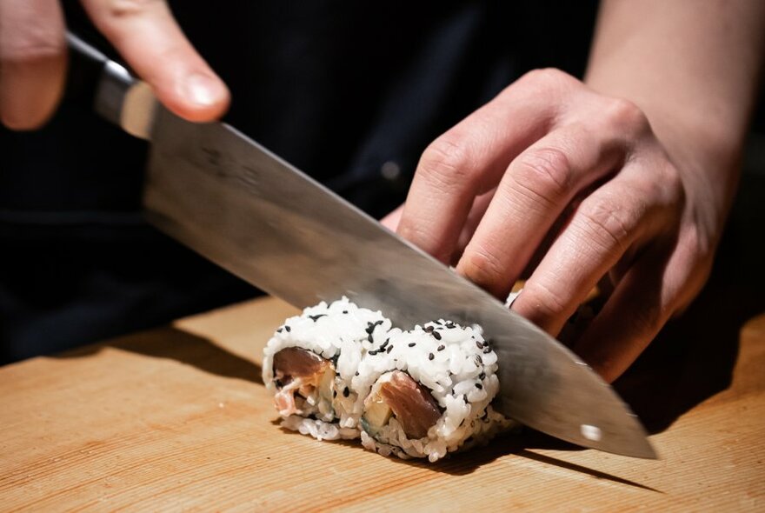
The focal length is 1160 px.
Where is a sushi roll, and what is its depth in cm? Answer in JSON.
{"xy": [428, 391], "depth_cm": 33.8}
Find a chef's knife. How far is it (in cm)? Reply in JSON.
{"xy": [342, 256], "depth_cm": 36.9}
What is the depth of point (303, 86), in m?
0.493
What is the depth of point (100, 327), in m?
0.483
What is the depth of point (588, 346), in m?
0.361
